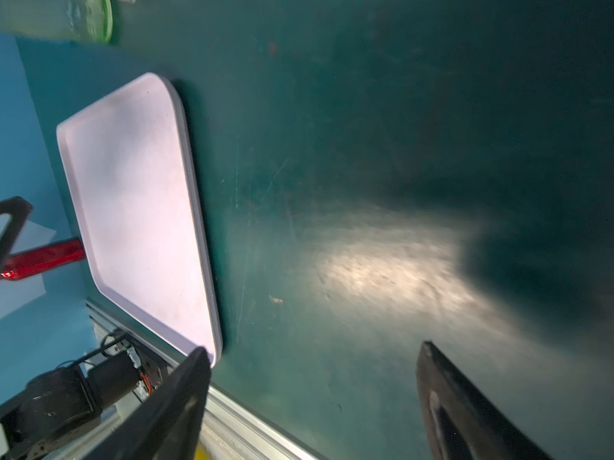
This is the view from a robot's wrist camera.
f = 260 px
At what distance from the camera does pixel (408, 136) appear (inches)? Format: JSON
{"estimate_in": 5}

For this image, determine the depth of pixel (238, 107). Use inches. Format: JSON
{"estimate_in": 7}

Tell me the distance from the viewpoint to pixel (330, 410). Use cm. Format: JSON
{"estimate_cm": 20}

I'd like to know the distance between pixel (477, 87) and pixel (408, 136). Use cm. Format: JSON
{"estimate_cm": 3}

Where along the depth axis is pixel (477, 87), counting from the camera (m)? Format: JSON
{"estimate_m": 0.10}

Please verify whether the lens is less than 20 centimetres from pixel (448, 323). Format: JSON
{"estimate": true}

